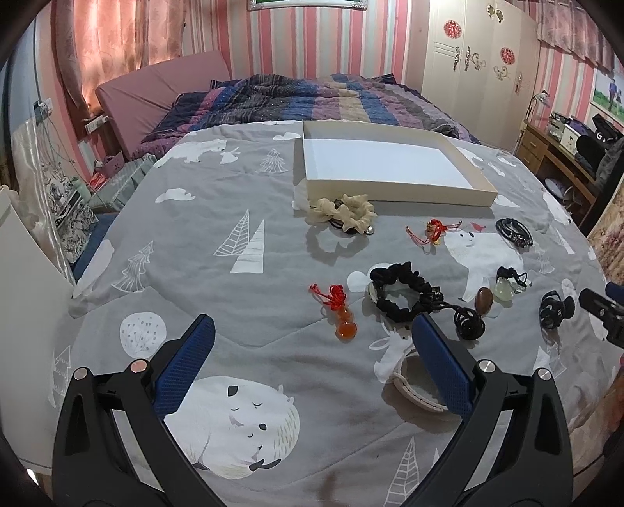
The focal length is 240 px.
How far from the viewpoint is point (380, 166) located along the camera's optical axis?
0.39m

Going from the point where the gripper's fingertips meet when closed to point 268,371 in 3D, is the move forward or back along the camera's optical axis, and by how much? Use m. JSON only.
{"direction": "forward", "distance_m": 0.048}

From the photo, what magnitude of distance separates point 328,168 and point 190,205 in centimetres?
22.5

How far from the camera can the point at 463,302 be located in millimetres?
221

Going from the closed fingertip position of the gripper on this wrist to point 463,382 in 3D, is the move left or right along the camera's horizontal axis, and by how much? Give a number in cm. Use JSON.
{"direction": "right", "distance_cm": 5.1}

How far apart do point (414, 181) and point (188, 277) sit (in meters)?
0.36

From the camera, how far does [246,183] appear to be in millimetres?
352

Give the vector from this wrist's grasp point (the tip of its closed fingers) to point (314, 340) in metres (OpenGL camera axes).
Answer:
(0.003, -0.044, -0.068)

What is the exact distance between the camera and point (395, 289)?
0.23 metres

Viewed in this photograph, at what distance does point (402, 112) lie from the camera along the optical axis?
1285 mm

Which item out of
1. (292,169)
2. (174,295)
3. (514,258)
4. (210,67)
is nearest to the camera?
(174,295)

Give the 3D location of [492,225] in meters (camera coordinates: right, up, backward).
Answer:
(0.290, 0.038, -0.306)

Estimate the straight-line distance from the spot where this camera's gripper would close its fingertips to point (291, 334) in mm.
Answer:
84

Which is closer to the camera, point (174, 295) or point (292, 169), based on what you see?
point (174, 295)

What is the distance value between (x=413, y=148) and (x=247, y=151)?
0.34 m

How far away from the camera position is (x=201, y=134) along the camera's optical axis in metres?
0.51

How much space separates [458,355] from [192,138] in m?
0.63

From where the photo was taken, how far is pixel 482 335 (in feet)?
0.63

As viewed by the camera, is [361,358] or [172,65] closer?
[361,358]

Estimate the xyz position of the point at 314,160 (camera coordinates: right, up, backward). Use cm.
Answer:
(0.4, 15.1, -39.6)

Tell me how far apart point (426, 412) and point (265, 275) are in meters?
0.20

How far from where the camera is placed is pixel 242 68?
7.429ft

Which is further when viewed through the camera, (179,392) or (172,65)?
(172,65)

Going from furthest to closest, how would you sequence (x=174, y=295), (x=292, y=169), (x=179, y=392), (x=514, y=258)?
(x=292, y=169)
(x=514, y=258)
(x=174, y=295)
(x=179, y=392)

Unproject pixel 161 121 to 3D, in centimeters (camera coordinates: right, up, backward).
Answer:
(-108.0, 91.7, -130.4)

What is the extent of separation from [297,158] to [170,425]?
1.373ft

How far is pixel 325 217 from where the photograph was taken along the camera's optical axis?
0.29m
